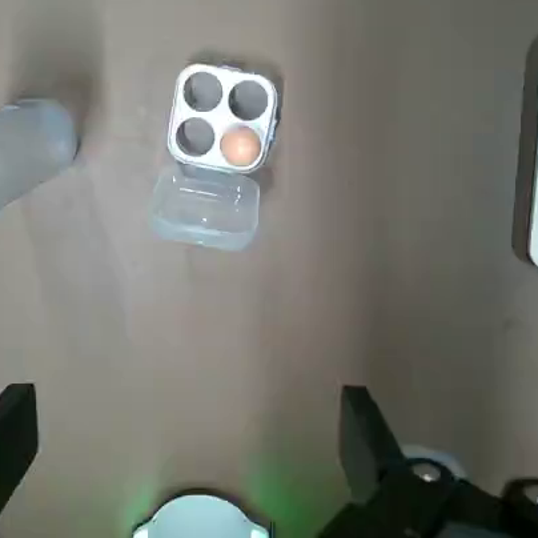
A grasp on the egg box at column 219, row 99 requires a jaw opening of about 4.3 inches.
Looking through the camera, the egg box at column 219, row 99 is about 21.5 inches away.
